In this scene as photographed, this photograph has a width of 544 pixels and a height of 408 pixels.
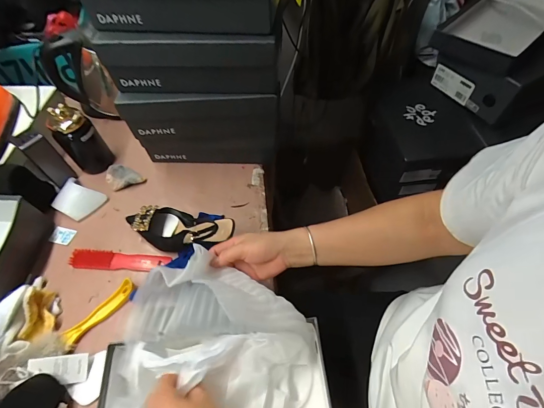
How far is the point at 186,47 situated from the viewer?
1.605ft

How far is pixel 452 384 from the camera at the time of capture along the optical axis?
0.855ft

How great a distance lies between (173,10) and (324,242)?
1.346 ft

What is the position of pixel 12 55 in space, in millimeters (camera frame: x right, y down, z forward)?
(-635, -363, 760)

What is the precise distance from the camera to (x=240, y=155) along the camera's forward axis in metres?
0.692

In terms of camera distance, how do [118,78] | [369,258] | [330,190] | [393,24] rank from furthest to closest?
[330,190]
[393,24]
[118,78]
[369,258]

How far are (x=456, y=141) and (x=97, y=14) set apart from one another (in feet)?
2.470

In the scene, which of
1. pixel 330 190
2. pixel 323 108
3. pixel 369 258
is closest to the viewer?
pixel 369 258

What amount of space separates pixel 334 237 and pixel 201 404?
0.865 ft

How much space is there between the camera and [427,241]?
1.346ft

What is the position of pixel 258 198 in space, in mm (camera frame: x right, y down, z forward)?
(-29, -12, 668)

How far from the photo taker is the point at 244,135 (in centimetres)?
63.3

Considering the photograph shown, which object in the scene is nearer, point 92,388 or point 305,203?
point 92,388

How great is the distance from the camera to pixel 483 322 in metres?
0.244

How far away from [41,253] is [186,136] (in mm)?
378

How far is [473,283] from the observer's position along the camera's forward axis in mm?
266

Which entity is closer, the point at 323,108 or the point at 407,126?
the point at 407,126

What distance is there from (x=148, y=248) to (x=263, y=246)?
281 millimetres

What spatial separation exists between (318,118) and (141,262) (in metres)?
0.715

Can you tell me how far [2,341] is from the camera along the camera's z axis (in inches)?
19.42

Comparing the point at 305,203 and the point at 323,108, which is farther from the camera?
the point at 305,203

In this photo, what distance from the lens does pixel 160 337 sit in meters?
0.431

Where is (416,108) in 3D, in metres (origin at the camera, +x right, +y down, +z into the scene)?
(0.392, -0.261, 0.847)
